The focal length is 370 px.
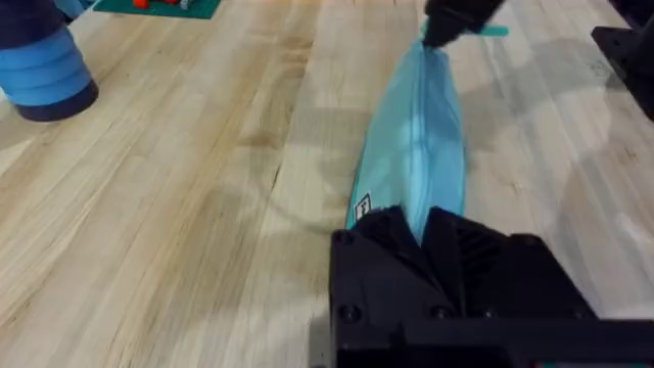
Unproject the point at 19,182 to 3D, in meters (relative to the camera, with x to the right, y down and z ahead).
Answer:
(-0.255, -0.004, 0.312)

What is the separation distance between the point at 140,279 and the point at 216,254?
0.053 metres

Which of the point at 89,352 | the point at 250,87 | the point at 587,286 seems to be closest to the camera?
the point at 89,352

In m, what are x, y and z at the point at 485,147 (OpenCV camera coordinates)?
(0.158, -0.039, 0.364)

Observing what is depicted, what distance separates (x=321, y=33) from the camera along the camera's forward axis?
0.494 m

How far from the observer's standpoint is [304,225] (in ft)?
0.971

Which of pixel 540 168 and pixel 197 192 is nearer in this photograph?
pixel 197 192

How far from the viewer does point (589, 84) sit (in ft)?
1.453

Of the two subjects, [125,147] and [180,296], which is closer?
[180,296]

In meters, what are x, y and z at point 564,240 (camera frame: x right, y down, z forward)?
(0.192, 0.042, 0.297)

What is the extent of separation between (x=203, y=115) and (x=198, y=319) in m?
0.211

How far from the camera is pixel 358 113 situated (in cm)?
38.8

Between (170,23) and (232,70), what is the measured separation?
0.475 feet

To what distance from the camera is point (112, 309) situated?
247mm

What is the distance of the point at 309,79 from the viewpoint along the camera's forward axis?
42.5 cm

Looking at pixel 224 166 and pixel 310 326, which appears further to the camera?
pixel 224 166

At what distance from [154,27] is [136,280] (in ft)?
1.207

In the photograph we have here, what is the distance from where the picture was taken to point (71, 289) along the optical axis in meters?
0.254

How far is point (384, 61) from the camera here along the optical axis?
1.490 ft

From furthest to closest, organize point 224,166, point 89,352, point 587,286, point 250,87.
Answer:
point 250,87 > point 224,166 > point 587,286 > point 89,352

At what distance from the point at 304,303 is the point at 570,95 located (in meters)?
0.390

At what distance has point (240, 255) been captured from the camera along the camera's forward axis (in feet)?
0.906

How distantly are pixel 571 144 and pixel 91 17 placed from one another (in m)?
0.602
